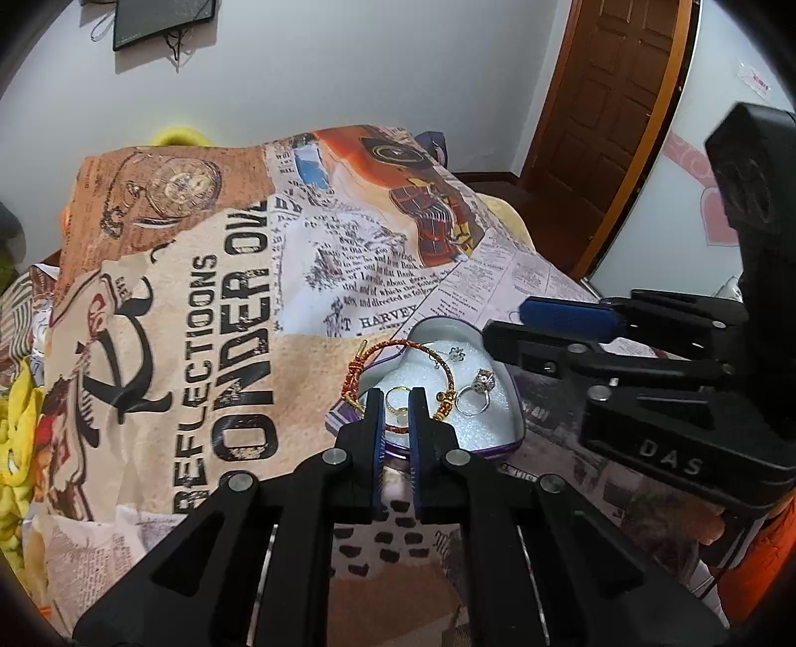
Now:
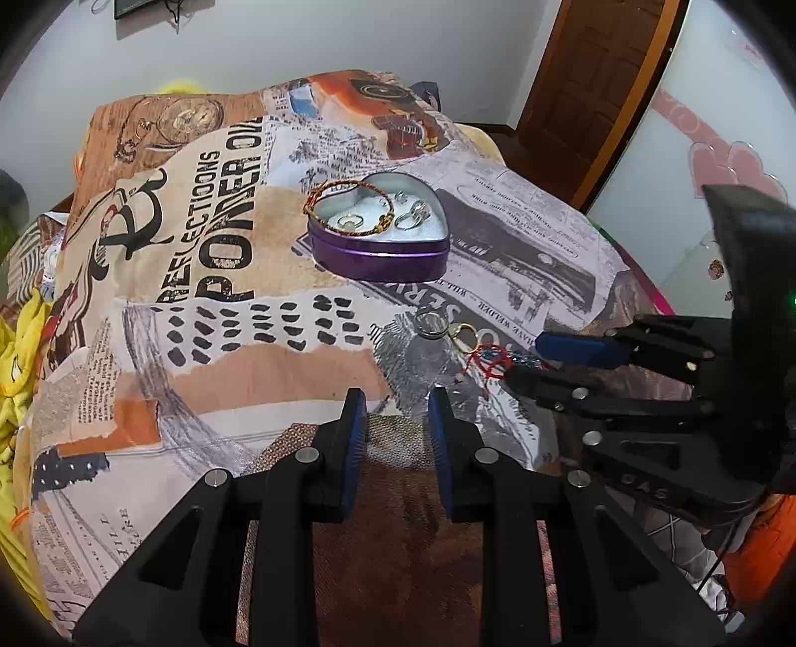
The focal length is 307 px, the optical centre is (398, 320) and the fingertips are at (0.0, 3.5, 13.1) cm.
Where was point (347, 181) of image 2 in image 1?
[391, 336]
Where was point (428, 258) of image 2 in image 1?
[502, 456]
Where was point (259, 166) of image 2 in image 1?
[269, 288]
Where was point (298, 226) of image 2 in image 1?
[329, 390]
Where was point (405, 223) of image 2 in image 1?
[469, 402]
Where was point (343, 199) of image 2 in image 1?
[389, 363]
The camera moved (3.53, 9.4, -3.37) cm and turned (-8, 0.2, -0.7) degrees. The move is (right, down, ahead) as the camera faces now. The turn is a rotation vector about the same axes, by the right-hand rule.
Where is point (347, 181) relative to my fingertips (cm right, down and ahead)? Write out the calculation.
In image 1: (391, 336)
Lens distortion: too large to triangulate
Estimated depth ≈ 21.7 cm
Right of the camera ≈ -4.0 cm
Down from the camera ≈ -10.7 cm
From the fingertips = (right, down, depth) - fingertips = (-4.0, -10.7, 21.7) - (0.0, 3.5, 13.1) = (-4.0, -14.2, 8.6) cm
Is that point where the fingertips would close? no
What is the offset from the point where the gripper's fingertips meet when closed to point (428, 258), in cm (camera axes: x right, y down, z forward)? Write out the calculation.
In image 1: (502, 456)
Lens distortion: too large to triangulate
Estimated depth ≈ 19.2 cm
Right of the camera = (x - centre x) * depth / focal length = (428 - 398) * 19.2 / 307 = 1.9 cm
Down from the camera = (y - centre y) * depth / focal length = (258 - 320) * 19.2 / 307 = -3.9 cm
From the fingertips = (right, down, depth) - fingertips = (1.9, -3.9, 19.2) - (0.0, 3.5, 13.1) = (1.9, -7.4, 6.1) cm
Is that point where the fingertips would close? no
